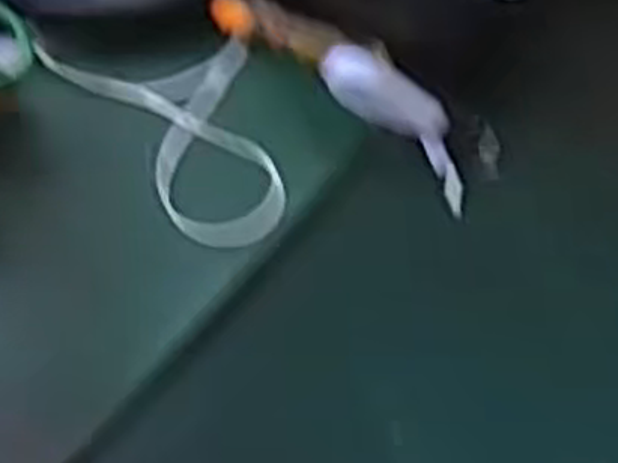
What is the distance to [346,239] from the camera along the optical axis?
1.732 feet

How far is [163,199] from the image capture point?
532 millimetres

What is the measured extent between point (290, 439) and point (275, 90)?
0.602 ft

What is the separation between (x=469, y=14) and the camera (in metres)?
0.588

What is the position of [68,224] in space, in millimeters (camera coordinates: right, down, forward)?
(-107, -3, 523)

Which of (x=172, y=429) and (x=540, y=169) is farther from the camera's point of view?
(x=540, y=169)

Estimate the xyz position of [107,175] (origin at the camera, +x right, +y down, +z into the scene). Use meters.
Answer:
(-0.092, -0.026, 0.538)

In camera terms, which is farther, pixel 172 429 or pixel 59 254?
pixel 59 254

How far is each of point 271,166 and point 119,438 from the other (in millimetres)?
150

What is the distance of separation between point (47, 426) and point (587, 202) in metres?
0.260

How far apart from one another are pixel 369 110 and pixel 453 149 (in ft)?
0.140

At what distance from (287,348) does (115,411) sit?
74 mm

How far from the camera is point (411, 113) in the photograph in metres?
0.562

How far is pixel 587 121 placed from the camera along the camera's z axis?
60.3 cm

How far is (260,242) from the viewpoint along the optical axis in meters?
0.522

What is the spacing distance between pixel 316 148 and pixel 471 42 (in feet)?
0.333

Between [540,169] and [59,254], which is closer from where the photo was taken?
[59,254]

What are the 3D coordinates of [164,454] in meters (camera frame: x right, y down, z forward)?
(-0.055, 0.084, 0.456)

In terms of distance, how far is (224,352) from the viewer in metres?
0.487

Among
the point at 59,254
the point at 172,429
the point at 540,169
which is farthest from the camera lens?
the point at 540,169

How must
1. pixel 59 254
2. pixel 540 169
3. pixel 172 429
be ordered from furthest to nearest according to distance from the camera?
1. pixel 540 169
2. pixel 59 254
3. pixel 172 429

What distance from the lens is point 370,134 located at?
56.1 centimetres

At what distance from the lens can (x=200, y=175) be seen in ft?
1.780
